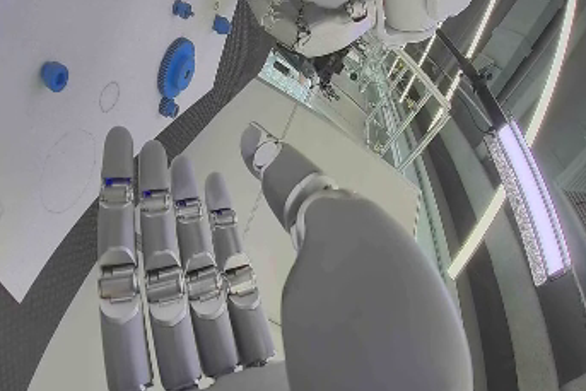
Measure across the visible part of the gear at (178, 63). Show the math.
True size ≈ 6.3 cm
Edges: (167, 99), (187, 39)
Size in pixels = sqrt((187 - 167)^2 + (99 - 39)^2) = 63 px
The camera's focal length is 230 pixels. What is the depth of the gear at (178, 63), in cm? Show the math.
Depth = focal length * true size / size in pixels = 230 * 6.3 / 63 = 23.0 cm
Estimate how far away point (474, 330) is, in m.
1.678
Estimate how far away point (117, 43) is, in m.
0.138
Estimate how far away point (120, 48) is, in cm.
14.5
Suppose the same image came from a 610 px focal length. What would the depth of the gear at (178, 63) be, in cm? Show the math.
Depth = focal length * true size / size in pixels = 610 * 6.3 / 63 = 61.0 cm
